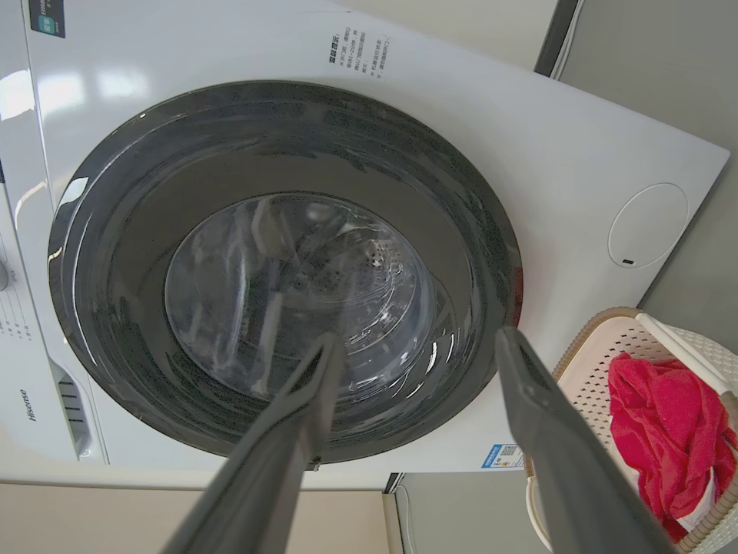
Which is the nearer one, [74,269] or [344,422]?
[74,269]

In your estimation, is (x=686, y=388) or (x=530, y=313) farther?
(x=530, y=313)

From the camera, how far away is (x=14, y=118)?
1.224 feet

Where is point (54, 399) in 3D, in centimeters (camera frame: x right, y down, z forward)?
(-40.9, 16.1, 51.6)

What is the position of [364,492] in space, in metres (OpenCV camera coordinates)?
(-0.022, 0.936, 1.574)

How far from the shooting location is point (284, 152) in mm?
360

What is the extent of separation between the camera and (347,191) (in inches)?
15.04

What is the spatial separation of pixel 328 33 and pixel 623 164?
0.346m

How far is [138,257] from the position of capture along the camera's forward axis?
39.9cm

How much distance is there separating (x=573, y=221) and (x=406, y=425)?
13.66 inches

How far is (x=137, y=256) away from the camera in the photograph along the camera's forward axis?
1.310 ft

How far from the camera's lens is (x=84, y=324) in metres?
0.420

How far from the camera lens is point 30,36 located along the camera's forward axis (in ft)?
1.116

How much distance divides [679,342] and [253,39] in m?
0.472

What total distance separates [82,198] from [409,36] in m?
0.325

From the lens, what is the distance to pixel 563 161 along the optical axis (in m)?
0.409

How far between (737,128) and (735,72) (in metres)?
0.075

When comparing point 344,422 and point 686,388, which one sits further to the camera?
point 344,422

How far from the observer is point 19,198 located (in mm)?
403

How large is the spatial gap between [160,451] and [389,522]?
1.272 metres

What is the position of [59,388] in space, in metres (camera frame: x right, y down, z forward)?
(-0.397, 0.144, 0.510)
